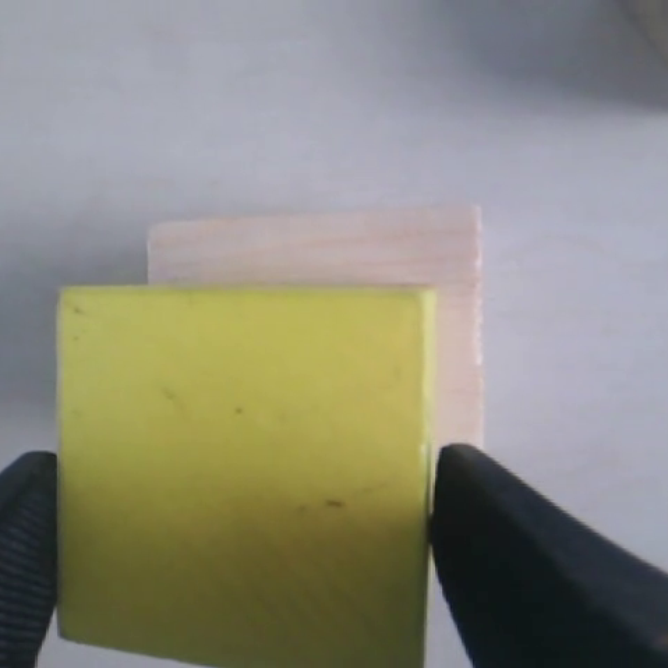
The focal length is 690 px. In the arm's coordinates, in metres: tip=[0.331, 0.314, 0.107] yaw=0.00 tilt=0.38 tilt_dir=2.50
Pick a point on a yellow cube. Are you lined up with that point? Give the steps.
Yellow cube: pixel (244, 426)
Spot straight below the gripper: (248, 500)
Offset right in the image ≈ 0.002 m
Offset up in the image ≈ 0.018 m
Image right, in the arm's axes = (cos(yaw), sin(yaw)) = (cos(0.00), sin(0.00)) = (1.000, 0.000)
Image up, in the arm's axes = (-sin(yaw), cos(yaw)) = (0.000, 1.000)
Move = offset right · image right + offset up · image up = 0.002 · (1.000, 0.000) + 0.018 · (0.000, 1.000) = (0.002, 0.018) m
New position = tip + move = (0.331, 0.314) + (0.002, 0.018) = (0.333, 0.332) m
Distance to move = √(0.002² + 0.018²) = 0.018 m
Lined up (within 0.02 m)? 0.018 < 0.02, so yes
